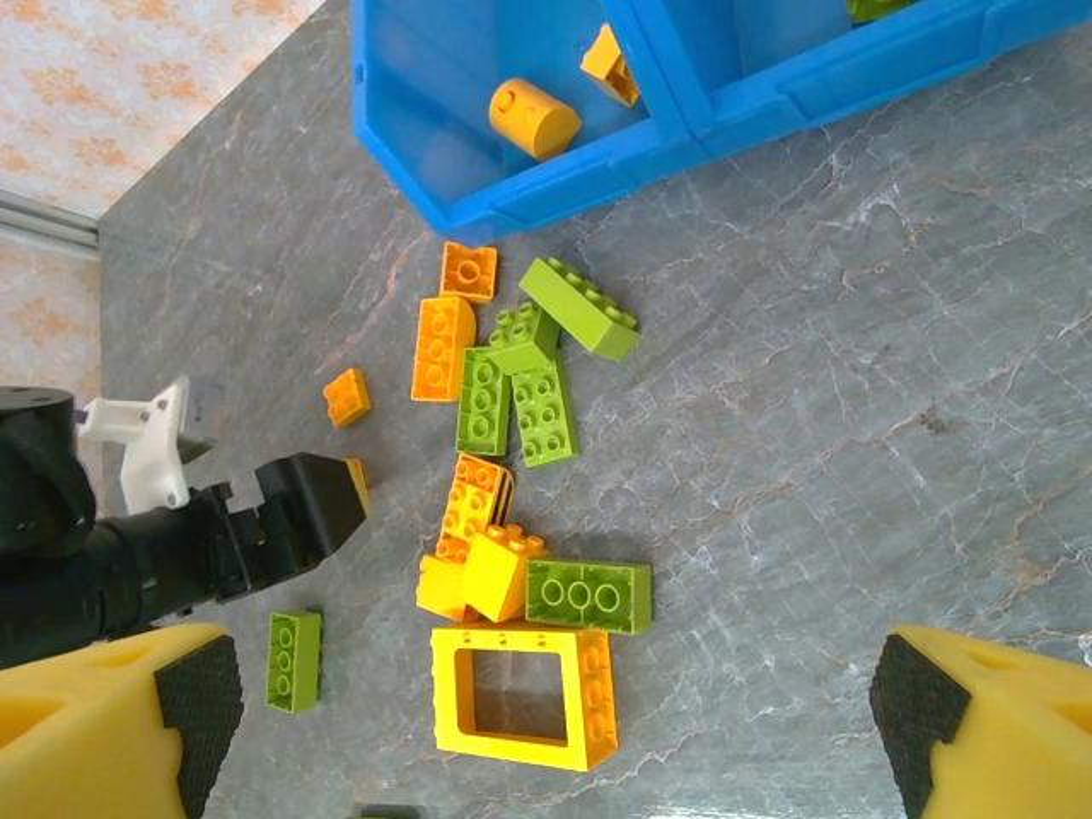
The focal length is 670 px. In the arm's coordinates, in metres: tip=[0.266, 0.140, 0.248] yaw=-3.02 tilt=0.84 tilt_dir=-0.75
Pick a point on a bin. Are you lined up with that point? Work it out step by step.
Bin: pixel (563, 180)
Spot straight below the gripper: (877, 552)
Offset right in the image ≈ -0.120 m
Offset up in the image ≈ 0.179 m
Image right, in the arm's axes = (cos(yaw), sin(yaw)) = (cos(-3.02), sin(-3.02)) = (-0.993, -0.121)
Image up, in the arm's axes = (-sin(yaw), cos(yaw)) = (0.121, -0.993)
Move = offset right × image right + offset up × image up = -0.120 × (-0.993, -0.121) + 0.179 × (0.121, -0.993) = (0.141, -0.163) m
Goal = tip + move = (0.266, 0.140) + (0.141, -0.163) = (0.407, -0.023) m
Length of the move = √(0.141² + (-0.163)²) = 0.216 m
Lined up (within 0.02 m)? 0.216 ≥ 0.02, so no
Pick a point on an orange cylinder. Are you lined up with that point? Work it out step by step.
Orange cylinder: pixel (533, 116)
Spot straight below the gripper: (877, 552)
Offset right in the image ≈ -0.153 m
Offset up in the image ≈ 0.233 m
Image right, in the arm's axes = (cos(yaw), sin(yaw)) = (cos(-3.02), sin(-3.02)) = (-0.993, -0.121)
Image up, in the arm's axes = (-sin(yaw), cos(yaw)) = (0.121, -0.993)
Move = offset right × image right + offset up × image up = -0.153 × (-0.993, -0.121) + 0.233 × (0.121, -0.993) = (0.180, -0.213) m
Goal = tip + move = (0.266, 0.140) + (0.180, -0.213) = (0.446, -0.073) m
Length of the move = √(0.180² + (-0.213)²) = 0.279 m
Lined up (within 0.02 m)? 0.279 ≥ 0.02, so no
